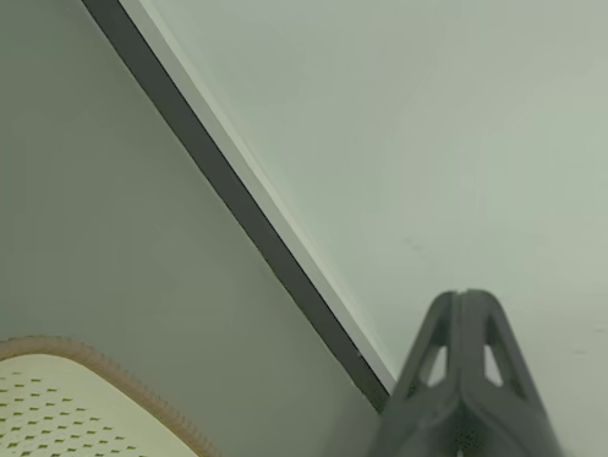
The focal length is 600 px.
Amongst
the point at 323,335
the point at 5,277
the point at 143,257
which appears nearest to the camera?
the point at 5,277

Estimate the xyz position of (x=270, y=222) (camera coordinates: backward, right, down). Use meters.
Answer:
(-0.747, -0.033, -0.006)

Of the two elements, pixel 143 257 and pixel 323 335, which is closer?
pixel 143 257

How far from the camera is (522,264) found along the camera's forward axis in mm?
666

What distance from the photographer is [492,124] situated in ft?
1.963

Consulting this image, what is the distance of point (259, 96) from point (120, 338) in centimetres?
28.4

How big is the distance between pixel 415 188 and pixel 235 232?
9.80 inches

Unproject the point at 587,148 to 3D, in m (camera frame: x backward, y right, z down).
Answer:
(-0.575, 0.293, -0.087)

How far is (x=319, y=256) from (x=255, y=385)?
180 mm

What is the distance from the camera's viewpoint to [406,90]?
0.612 m

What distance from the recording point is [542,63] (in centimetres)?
55.2

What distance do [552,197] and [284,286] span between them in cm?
38.5

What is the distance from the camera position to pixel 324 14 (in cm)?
60.2

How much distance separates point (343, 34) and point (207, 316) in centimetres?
35.2

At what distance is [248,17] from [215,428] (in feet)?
1.425

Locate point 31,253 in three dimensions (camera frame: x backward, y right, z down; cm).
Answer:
(-58.3, -23.0, 2.3)

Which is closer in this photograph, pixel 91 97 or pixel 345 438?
pixel 91 97

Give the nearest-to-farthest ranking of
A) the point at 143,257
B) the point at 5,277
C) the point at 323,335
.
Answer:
1. the point at 5,277
2. the point at 143,257
3. the point at 323,335

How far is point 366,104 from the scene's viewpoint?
24.92 inches

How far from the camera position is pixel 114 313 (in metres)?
0.633

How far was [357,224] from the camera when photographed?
713 millimetres

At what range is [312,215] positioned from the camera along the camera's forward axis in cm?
72.6

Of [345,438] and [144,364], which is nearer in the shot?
[144,364]
